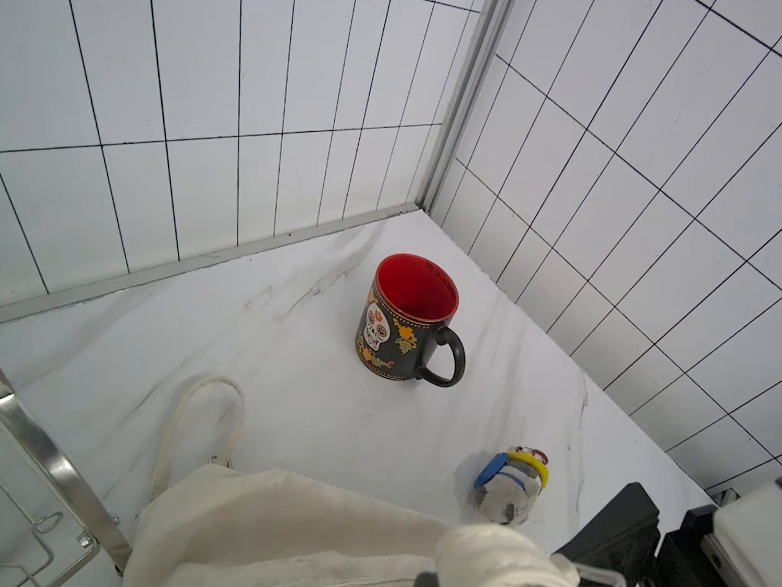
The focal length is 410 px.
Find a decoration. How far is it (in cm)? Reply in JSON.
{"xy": [511, 487], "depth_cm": 43.9}
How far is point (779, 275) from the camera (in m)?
0.510
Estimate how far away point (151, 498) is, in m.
0.349
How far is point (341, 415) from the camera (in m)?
0.467
